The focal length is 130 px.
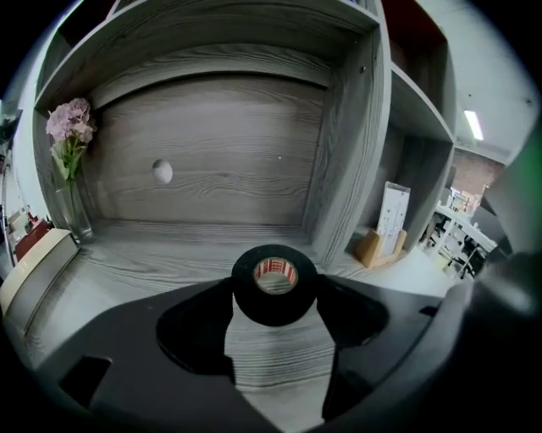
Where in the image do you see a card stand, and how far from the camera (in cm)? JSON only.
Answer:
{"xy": [385, 231], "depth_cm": 17.8}

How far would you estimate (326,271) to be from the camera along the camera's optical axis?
17.8cm

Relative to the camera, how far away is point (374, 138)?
0.304 feet

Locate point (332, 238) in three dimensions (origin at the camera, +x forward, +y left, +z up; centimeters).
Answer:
(16.8, -8.4, -3.0)

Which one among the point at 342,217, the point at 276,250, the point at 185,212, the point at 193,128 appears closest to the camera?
the point at 276,250

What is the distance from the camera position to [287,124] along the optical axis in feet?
0.625

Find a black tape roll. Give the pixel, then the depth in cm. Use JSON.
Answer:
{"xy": [275, 285], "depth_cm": 15.2}

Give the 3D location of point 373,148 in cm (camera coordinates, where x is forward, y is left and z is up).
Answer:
(9.7, -9.8, 6.7)

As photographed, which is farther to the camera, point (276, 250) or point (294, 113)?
point (294, 113)

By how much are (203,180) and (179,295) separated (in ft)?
0.696

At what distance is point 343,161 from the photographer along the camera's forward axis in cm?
14.3

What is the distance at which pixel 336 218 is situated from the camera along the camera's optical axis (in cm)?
16.0

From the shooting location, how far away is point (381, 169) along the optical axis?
0.248m

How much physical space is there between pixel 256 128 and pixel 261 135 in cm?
1.5

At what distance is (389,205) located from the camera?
0.544ft

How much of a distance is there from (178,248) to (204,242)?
46mm

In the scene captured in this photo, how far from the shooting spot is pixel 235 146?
201mm

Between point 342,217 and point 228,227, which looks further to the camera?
point 228,227

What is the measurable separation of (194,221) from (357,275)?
0.329 meters
